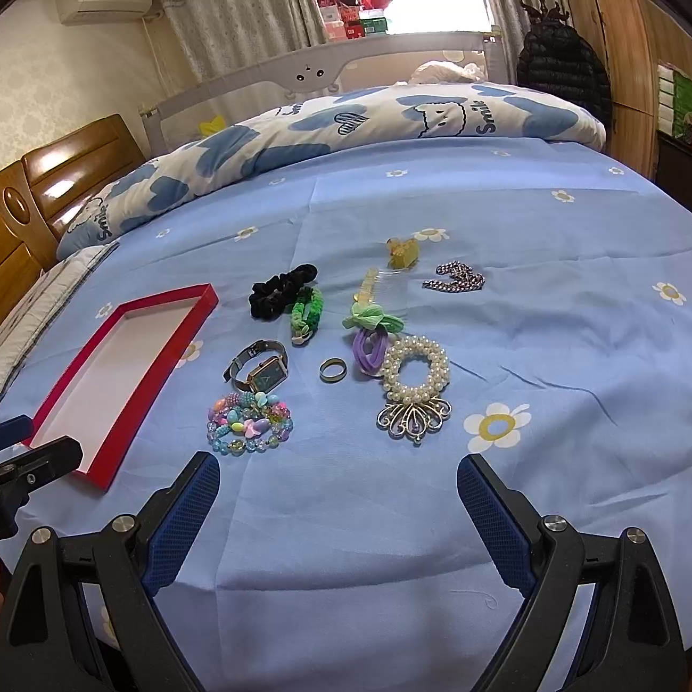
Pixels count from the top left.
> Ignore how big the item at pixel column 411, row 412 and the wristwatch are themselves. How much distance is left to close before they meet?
8.5 cm
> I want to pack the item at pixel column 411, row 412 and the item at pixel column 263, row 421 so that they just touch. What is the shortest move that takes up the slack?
6.5 cm
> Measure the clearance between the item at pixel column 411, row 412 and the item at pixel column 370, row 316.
1.3 cm
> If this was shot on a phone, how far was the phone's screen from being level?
49°
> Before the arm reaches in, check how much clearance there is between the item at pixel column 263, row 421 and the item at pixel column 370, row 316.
8.6 cm
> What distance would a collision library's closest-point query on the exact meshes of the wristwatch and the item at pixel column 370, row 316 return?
6.0 cm
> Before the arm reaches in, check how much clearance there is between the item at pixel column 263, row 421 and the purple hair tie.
6.5 cm
